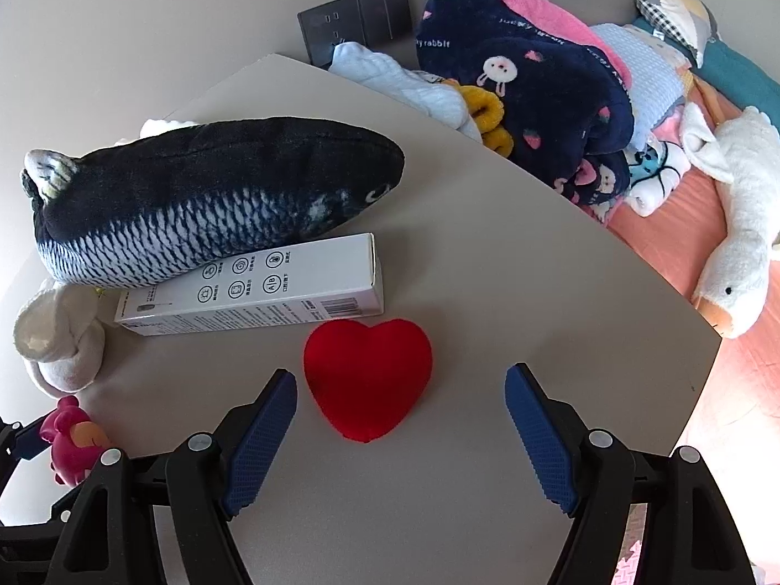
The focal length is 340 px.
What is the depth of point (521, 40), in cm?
29.7
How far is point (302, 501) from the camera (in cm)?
11.3
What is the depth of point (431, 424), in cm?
12.5
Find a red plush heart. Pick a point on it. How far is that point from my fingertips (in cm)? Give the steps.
Where the fingertips would meet: pixel (403, 377), depth ≈ 12.9 cm
Red plush heart: pixel (368, 375), depth ≈ 11.5 cm
Ahead = object depth - fingertip depth = 11.5 - 12.9 = -1.4 cm
Right of the fingertips ≈ -1.2 cm
Down from the fingertips ≈ -0.5 cm
Distance = sqrt(ahead^2 + right^2 + down^2) = sqrt((-1.4)^2 + (-1.2)^2 + (-0.5)^2) = 1.9 cm
